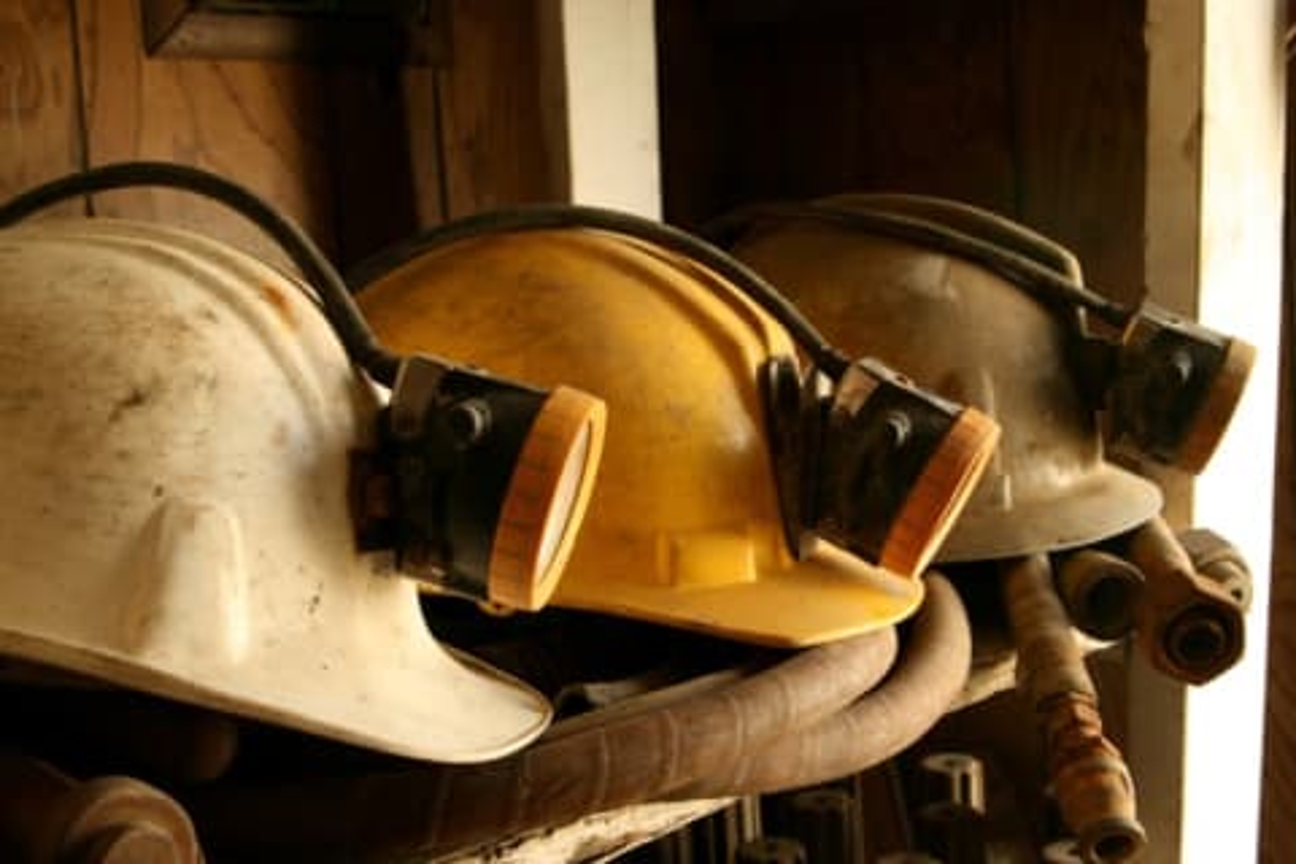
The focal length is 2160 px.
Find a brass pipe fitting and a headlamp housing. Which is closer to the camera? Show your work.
Brass pipe fitting: pixel (1183, 608), depth ≈ 87.8 cm
Headlamp housing: pixel (481, 481), depth ≈ 66.8 cm
Compare the depths: 66.8 < 87.8
Answer: headlamp housing
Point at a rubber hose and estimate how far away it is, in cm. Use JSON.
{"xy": [865, 716], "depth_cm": 77.8}
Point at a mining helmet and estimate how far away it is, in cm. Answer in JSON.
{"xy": [692, 425], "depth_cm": 82.7}
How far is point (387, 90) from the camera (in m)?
1.101
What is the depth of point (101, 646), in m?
0.645
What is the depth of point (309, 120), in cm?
107.8
